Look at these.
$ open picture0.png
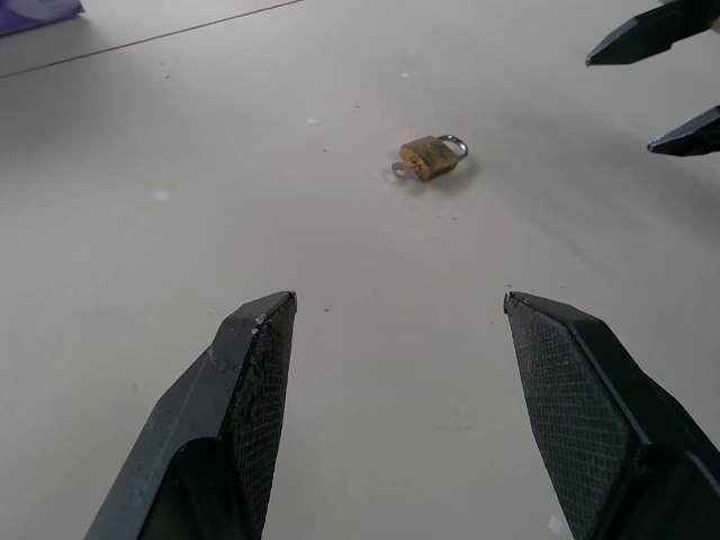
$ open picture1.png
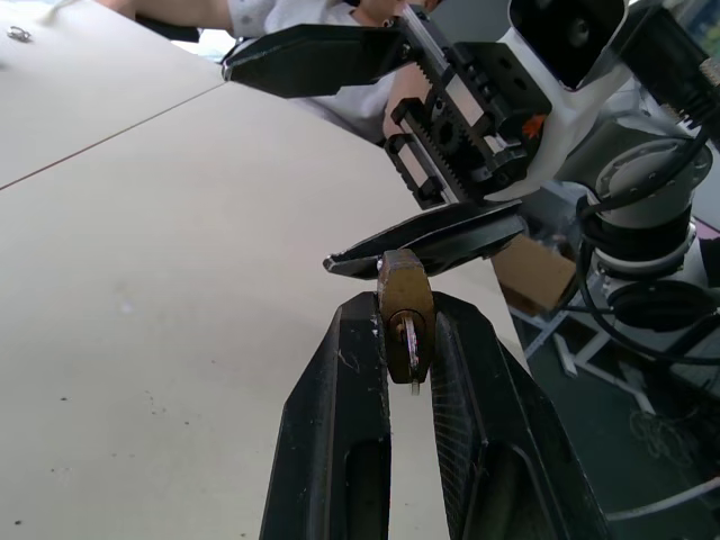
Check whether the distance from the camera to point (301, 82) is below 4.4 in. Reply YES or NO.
NO
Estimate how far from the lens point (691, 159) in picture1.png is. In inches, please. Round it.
Roughly 9 in
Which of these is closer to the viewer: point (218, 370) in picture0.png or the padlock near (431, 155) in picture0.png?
Point (218, 370) in picture0.png
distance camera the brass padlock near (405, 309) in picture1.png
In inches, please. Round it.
Roughly 3 in
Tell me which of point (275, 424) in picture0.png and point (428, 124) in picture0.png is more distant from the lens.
Point (428, 124) in picture0.png
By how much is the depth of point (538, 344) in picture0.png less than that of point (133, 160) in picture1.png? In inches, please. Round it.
10 in
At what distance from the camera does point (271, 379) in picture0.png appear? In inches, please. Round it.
Roughly 3 in
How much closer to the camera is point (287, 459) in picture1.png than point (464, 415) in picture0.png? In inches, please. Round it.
3 in
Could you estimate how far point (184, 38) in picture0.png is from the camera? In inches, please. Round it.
Roughly 11 in
